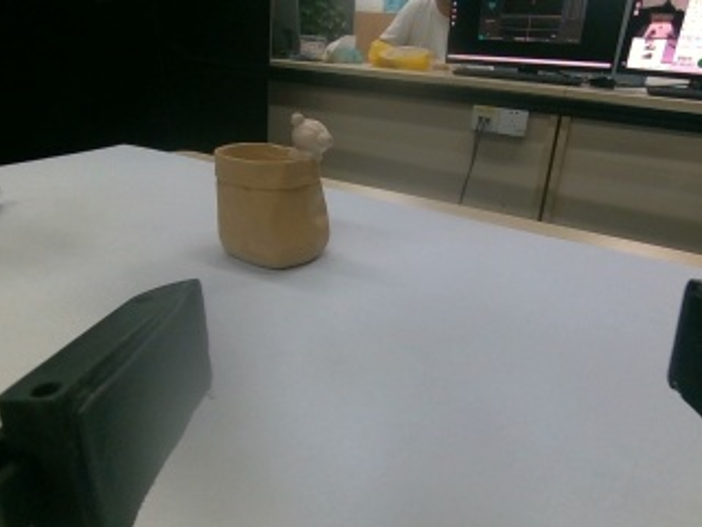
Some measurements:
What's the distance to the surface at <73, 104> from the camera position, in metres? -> Close to 1.134 metres.
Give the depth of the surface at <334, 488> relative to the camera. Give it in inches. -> 7.2 inches or so.
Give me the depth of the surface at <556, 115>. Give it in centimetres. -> Roughly 135.0 centimetres.
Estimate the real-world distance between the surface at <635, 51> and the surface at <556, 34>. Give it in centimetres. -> 26.9 centimetres
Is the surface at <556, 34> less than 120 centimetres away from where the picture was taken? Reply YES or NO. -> NO.
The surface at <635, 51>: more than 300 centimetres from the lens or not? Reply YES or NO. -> NO.
